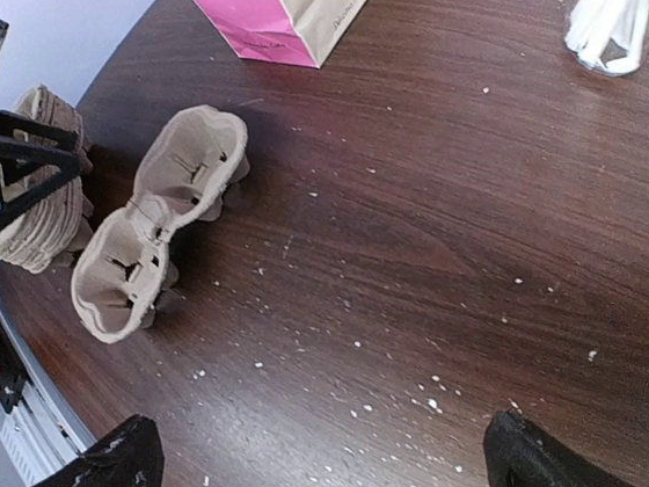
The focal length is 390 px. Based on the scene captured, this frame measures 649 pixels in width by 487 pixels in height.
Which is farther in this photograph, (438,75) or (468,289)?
(438,75)

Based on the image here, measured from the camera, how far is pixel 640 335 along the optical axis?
0.182 m

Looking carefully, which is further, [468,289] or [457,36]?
[457,36]

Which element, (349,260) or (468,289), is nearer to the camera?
(468,289)

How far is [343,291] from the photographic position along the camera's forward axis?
0.862ft

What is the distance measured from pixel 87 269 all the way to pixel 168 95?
0.754 feet

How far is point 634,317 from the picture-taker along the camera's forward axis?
18.7 cm

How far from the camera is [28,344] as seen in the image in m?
0.372

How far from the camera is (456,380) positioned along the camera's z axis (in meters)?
0.217

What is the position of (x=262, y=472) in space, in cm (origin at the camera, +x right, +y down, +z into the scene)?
(-4.2, 15.7, 23.6)

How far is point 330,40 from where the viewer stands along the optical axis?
0.340 meters

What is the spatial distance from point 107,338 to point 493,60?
0.381 meters

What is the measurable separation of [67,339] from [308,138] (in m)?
0.321

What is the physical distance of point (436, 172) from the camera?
268mm

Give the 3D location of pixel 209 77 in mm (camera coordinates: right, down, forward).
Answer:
(-129, -185, 400)

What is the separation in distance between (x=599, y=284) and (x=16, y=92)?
764 millimetres

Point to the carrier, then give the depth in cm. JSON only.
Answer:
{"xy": [162, 235], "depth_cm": 29.2}

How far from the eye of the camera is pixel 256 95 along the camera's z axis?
1.181 ft
